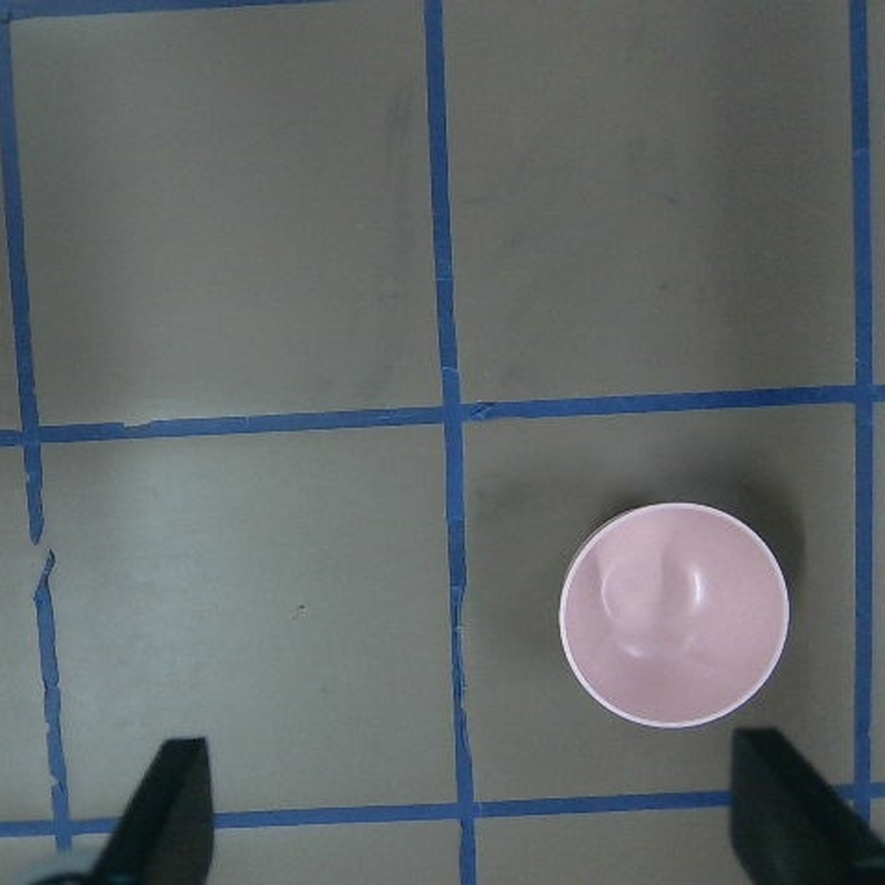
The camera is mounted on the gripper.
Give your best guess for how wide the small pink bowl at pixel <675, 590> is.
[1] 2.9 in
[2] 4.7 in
[2] 4.7 in
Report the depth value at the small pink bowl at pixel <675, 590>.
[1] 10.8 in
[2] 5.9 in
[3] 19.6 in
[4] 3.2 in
[3] 19.6 in
